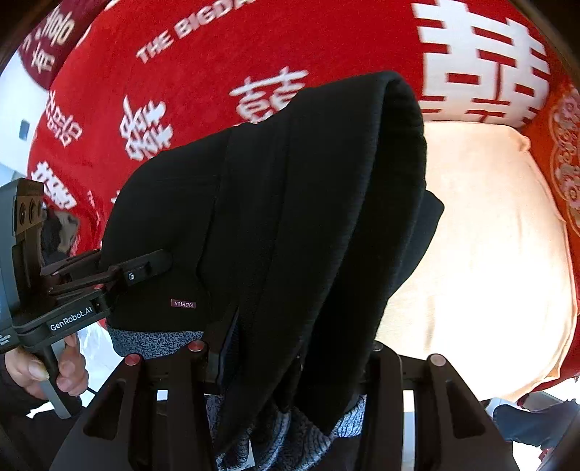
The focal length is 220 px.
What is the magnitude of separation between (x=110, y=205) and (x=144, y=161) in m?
0.371

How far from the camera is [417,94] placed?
0.907 feet

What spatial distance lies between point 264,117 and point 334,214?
1.352 ft

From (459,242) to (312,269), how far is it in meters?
0.316

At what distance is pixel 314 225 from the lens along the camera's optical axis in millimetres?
67

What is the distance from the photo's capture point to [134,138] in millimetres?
446

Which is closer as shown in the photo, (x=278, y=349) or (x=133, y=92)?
(x=278, y=349)

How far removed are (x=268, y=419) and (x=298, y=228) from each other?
7.9cm

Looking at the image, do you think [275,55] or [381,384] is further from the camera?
[275,55]

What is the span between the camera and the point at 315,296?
6.4 centimetres

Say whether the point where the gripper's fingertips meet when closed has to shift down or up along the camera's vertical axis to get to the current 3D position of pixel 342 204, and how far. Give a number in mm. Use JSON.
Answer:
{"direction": "up", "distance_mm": 48}

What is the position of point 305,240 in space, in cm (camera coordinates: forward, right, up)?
(6.8, 0.7, 0.2)

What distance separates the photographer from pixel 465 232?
255 mm

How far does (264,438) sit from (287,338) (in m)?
0.053

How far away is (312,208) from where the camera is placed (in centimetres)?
6.8

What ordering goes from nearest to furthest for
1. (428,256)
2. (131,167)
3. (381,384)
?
(381,384), (428,256), (131,167)

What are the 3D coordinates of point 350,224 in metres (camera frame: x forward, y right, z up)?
(0.059, 0.018, 0.006)

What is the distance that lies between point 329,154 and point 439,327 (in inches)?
11.87

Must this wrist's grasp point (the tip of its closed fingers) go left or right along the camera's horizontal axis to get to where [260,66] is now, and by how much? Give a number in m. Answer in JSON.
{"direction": "left", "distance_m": 0.043}

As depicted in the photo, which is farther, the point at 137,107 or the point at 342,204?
the point at 137,107

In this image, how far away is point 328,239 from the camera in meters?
0.062

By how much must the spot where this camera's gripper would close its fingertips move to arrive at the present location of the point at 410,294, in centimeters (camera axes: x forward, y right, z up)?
(14.0, 17.3, -2.8)

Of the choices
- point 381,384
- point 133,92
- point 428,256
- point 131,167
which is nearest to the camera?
point 381,384

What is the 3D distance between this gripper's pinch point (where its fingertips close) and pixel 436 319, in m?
0.249

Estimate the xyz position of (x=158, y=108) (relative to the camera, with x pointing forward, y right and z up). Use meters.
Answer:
(0.376, -0.282, 0.315)

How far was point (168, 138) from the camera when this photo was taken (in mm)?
441

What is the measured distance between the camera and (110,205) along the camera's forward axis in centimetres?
69.2
